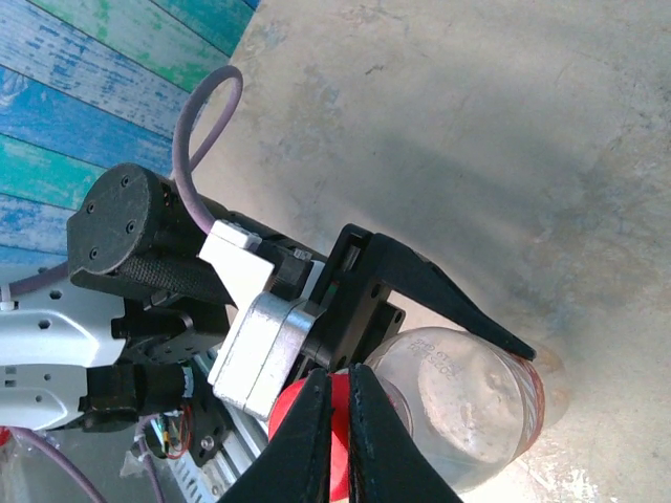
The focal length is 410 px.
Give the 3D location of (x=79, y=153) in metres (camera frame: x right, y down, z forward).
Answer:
(-0.368, -0.137, 0.584)

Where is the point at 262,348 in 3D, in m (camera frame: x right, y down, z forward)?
(-0.025, 0.034, 0.142)

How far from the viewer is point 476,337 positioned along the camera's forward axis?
171mm

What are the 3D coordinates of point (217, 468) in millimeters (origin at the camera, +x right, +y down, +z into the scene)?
(-131, 244, 452)

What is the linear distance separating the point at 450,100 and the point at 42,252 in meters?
0.625

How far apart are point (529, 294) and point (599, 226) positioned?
0.220 feet

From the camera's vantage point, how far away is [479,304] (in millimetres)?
325

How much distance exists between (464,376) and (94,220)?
184 mm

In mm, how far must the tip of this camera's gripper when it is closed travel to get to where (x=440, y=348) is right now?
79

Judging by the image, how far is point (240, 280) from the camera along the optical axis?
0.511ft

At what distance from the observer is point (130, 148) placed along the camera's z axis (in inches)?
24.71

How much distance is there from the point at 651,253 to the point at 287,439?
298 mm

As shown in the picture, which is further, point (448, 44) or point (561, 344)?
point (448, 44)

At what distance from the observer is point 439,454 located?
150mm

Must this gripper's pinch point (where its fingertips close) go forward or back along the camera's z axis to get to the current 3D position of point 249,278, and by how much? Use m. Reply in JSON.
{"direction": "forward", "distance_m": 0.059}

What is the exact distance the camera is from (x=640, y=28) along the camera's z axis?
0.968ft

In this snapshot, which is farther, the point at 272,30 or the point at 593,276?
the point at 272,30

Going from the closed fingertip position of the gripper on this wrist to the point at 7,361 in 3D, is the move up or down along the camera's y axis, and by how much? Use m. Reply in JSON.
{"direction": "down", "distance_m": 0.033}

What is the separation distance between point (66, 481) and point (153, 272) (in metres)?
0.639

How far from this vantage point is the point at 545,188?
0.312m

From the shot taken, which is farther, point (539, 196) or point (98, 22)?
point (98, 22)

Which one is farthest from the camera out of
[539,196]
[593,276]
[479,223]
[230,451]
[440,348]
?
[230,451]

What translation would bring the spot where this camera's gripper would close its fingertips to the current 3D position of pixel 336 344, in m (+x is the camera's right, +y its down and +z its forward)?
(-0.001, 0.008, 0.080)

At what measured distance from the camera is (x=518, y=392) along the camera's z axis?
0.157 meters

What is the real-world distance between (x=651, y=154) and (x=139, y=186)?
0.320m

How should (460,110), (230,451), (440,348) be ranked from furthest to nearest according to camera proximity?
(230,451) → (460,110) → (440,348)

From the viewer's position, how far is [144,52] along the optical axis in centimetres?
57.0
